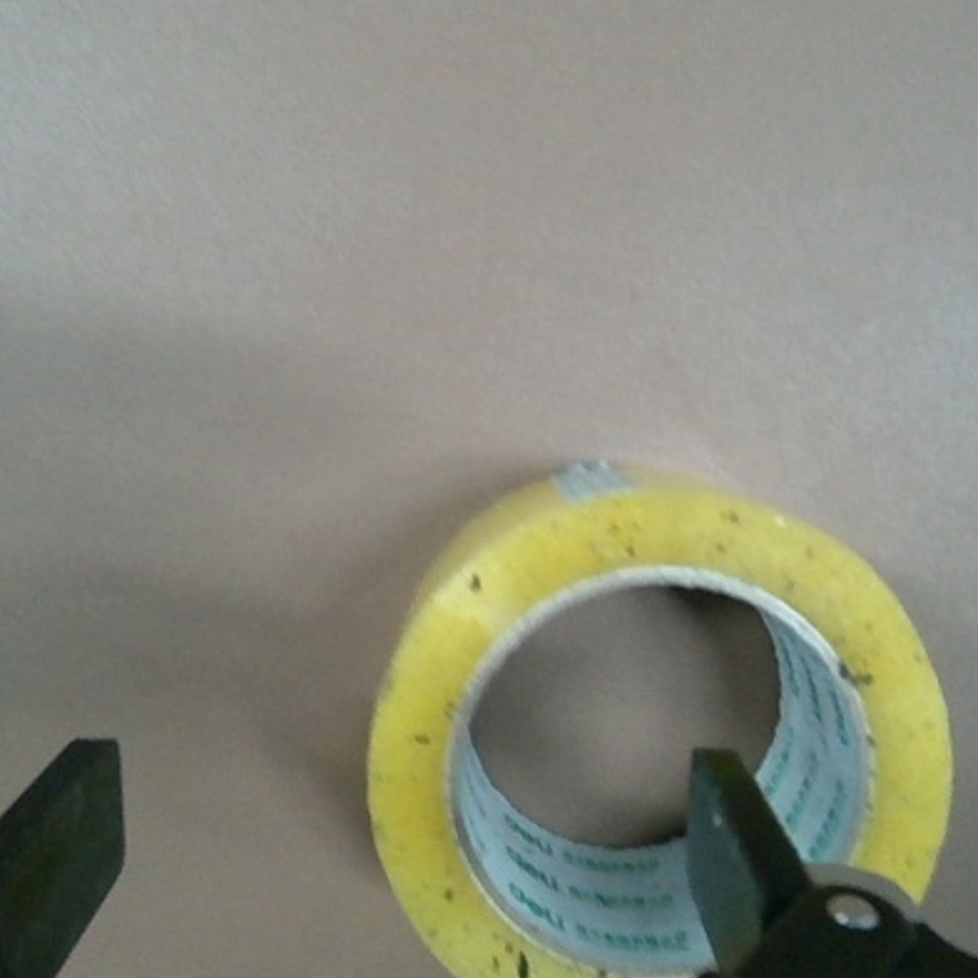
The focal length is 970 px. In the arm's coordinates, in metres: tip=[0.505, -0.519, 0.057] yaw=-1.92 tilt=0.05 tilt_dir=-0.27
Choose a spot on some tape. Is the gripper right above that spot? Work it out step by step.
Tape: pixel (556, 929)
Spot straight below the gripper: (414, 762)
Gap right in the picture ≈ 0.027 m
Gap up in the picture ≈ -0.037 m
Picture right, in the arm's axes = (cos(yaw), sin(yaw)) = (cos(-1.92), sin(-1.92)) = (-0.342, -0.940)
Picture up, in the arm's axes = (-sin(yaw), cos(yaw)) = (0.940, -0.342)
Move = gap right * picture right + gap up * picture up = 0.027 * (-0.342, -0.940) + (-0.037) * (0.940, -0.342) = (-0.044, -0.013) m
Target = tip + move = (0.505, -0.519) + (-0.044, -0.013) = (0.461, -0.532) m
Length of the move = sqrt((-0.044)^2 + (-0.013)^2) = 0.046 m
Lined up (within 0.02 m)? 0.046 >= 0.02, so no
